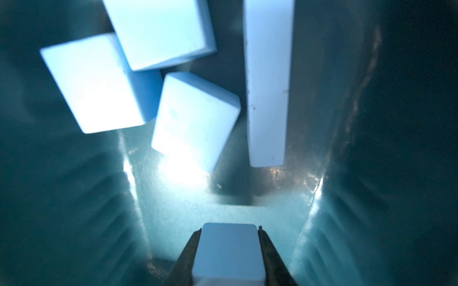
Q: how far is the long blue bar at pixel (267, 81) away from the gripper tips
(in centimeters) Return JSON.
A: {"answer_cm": 8.3}
